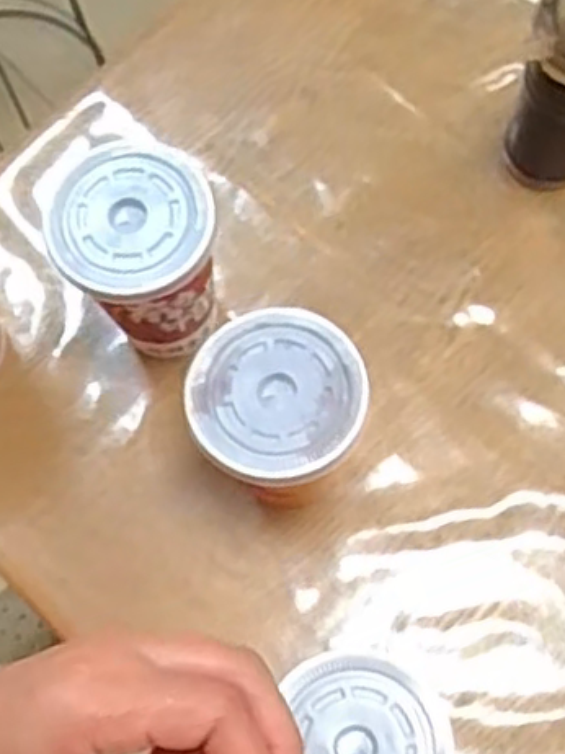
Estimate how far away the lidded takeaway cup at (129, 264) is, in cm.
56.9
